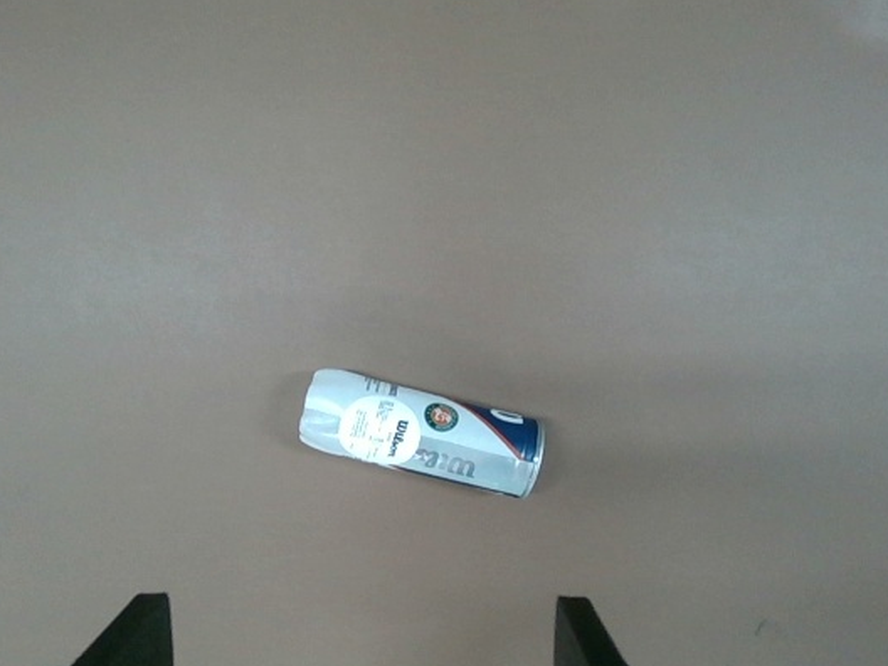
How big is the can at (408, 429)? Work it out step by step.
Actual span ~ 21.3 cm
Opposite edges: (304, 403), (541, 462)
Apparent span = sqrt((541 - 304)**2 + (462 - 403)**2) = 244 px
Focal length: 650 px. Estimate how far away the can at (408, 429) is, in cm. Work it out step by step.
Distance from the camera = focal length * actual span / apparent span = 650 * 21.3 / 244 = 56.7 cm
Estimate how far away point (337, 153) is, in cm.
60.5
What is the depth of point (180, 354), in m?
0.623
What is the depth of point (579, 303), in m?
0.627
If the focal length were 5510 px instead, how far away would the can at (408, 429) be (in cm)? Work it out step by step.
Distance from the camera = focal length * actual span / apparent span = 5510 * 21.3 / 244 = 481.0 cm
